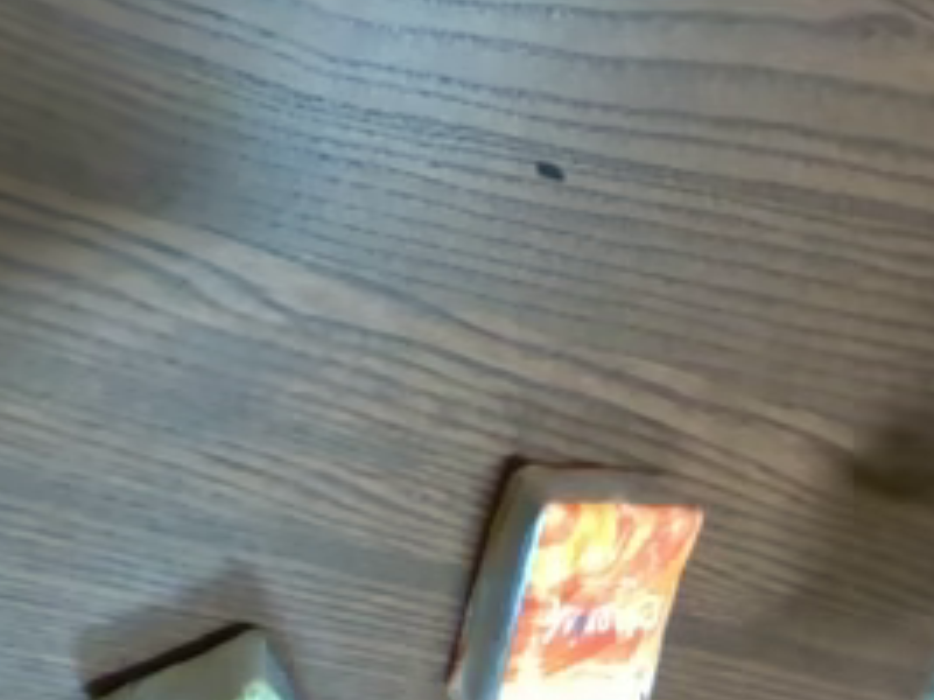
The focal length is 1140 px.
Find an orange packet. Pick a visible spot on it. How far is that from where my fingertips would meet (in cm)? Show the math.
Where the fingertips would meet: pixel (399, 644), depth ~ 9.5 cm
Orange packet: pixel (589, 547), depth ~ 30.3 cm
Ahead = object depth - fingertip depth = 30.3 - 9.5 = 20.8 cm
Right of the fingertips ~ 4.9 cm
Down from the fingertips ~ 4.8 cm
Straight-line distance = sqrt(ahead**2 + right**2 + down**2) = sqrt(20.8**2 + 4.9**2 + 4.8**2) = 21.9 cm
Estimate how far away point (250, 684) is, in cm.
28.7
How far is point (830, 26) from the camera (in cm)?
31.7
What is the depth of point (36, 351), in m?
0.275
